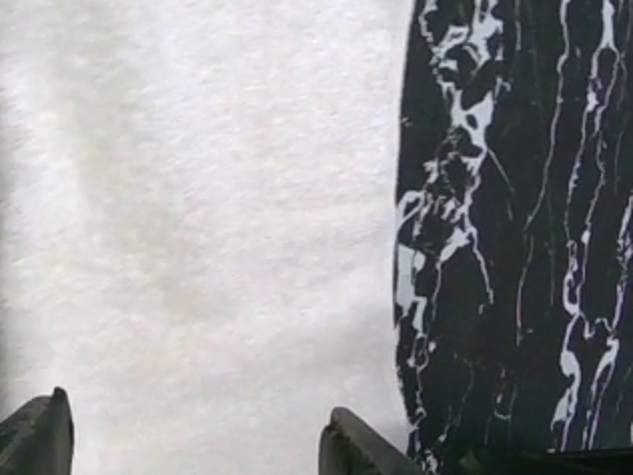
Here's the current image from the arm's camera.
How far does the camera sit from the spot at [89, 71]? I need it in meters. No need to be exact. 0.21m.
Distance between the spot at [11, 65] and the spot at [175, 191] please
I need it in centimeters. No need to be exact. 6cm.
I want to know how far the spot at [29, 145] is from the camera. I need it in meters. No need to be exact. 0.20m.
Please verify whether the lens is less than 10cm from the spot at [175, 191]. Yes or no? No.
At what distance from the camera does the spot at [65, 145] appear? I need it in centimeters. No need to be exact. 21cm.
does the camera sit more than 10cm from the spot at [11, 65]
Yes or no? Yes.
